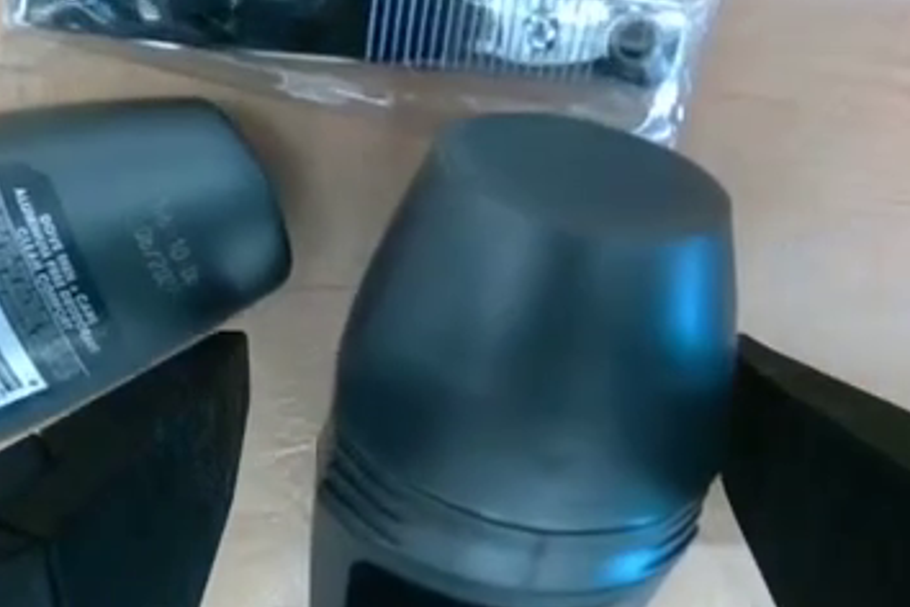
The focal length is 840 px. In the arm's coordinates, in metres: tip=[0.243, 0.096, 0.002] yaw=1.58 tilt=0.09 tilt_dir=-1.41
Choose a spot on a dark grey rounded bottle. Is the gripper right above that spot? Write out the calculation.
Dark grey rounded bottle: at (520, 443)
Where the gripper would land: (478, 365)
Error right in the image ≈ 0.004 m
Error up in the image ≈ 0.008 m, ignoring height (the point only appears below the landing spot because of the viewpoint)
Image right, in the arm's axes = (cos(yaw), sin(yaw)) = (cos(1.58), sin(1.58)) = (-0.009, 1.000)
Image up, in the arm's axes = (-sin(yaw), cos(yaw)) = (-1.000, -0.009)
Move = error right · image right + error up · image up = 0.004 · (-0.009, 1.000) + 0.008 · (-1.000, -0.009) = (-0.008, 0.004) m
Goal = tip + move = (0.243, 0.096) + (-0.008, 0.004) = (0.235, 0.100) m
Length of the move = √((-0.008)² + 0.004²) = 0.009 m
Lined up (within 0.02 m)? 0.009 < 0.02, so yes
